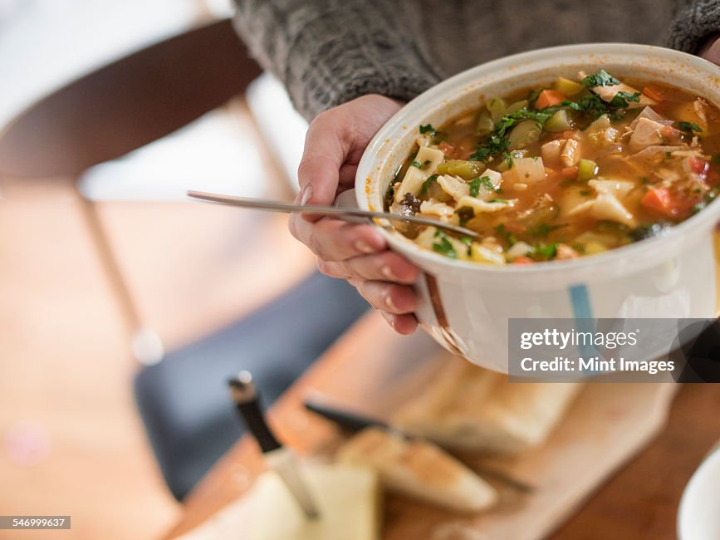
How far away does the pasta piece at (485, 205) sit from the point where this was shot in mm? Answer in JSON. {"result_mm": 692}
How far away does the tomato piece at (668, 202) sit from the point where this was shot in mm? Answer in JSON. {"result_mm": 660}
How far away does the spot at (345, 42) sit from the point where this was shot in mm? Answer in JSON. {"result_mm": 896}
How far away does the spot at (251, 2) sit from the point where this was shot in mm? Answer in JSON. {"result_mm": 985}
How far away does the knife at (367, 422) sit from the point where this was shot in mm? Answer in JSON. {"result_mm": 922}
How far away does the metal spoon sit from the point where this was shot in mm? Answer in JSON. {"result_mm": 679}
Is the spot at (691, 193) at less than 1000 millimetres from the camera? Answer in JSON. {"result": true}
